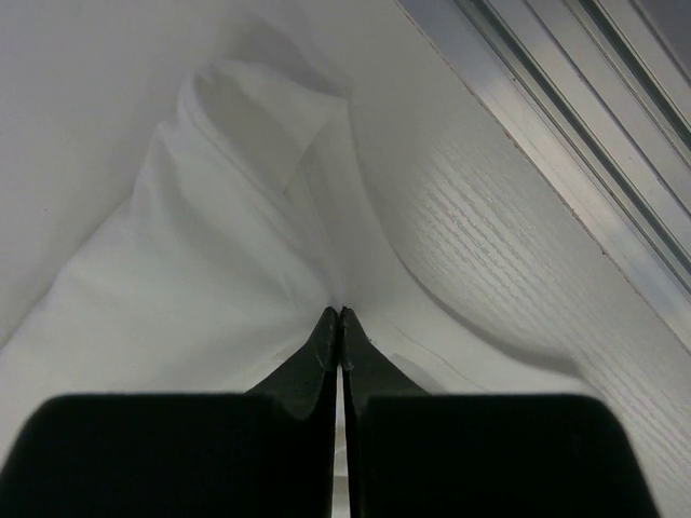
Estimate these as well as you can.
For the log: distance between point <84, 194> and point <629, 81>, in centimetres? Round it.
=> about 21 centimetres
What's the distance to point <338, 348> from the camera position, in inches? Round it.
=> about 4 inches
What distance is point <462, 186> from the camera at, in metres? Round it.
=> about 0.15 metres
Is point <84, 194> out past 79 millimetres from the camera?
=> yep
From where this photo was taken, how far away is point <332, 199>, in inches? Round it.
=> about 6 inches
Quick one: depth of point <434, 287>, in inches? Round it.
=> about 6 inches
